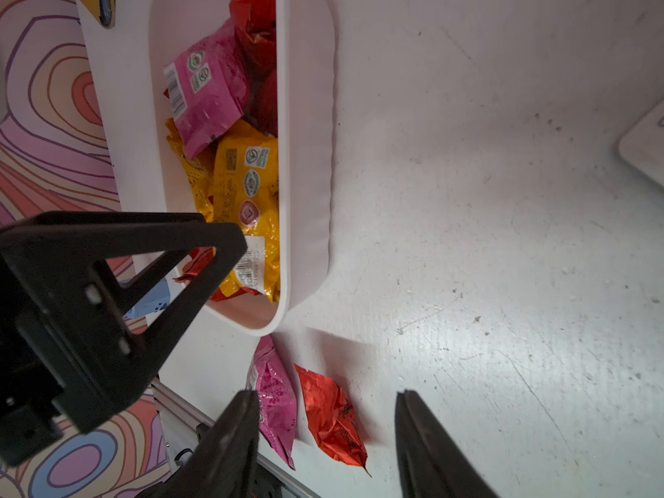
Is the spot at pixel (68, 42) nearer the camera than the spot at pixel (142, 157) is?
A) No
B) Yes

A

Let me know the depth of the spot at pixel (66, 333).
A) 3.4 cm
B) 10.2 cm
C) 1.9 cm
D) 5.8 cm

B

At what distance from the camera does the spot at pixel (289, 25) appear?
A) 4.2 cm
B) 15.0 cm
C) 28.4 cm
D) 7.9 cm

B

